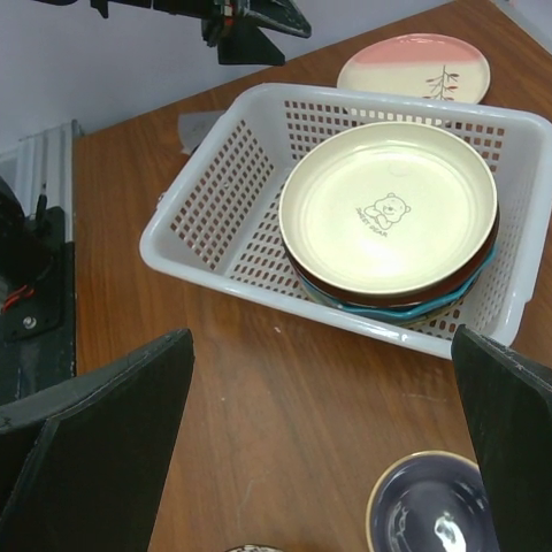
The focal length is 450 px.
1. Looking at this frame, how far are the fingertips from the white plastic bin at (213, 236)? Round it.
About 38 centimetres.
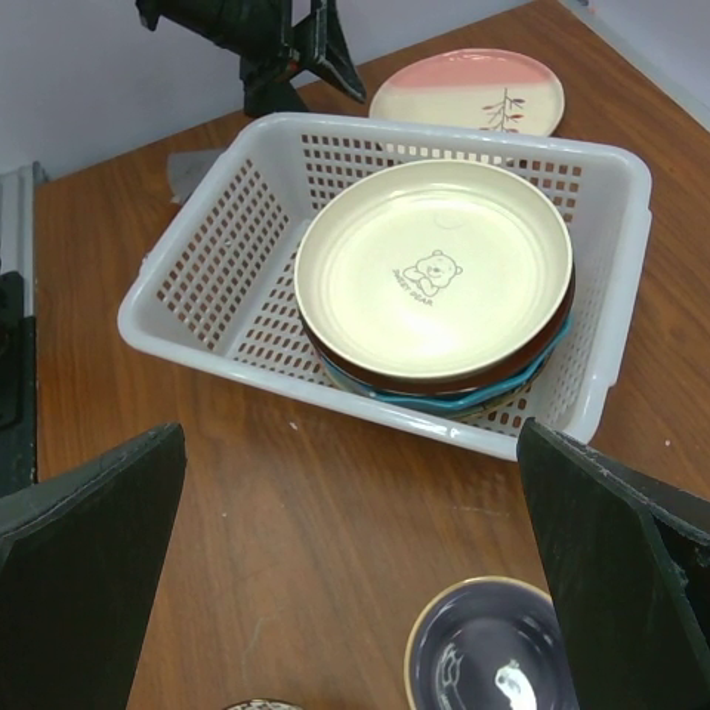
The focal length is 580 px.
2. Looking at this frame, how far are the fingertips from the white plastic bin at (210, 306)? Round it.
About 38 centimetres.
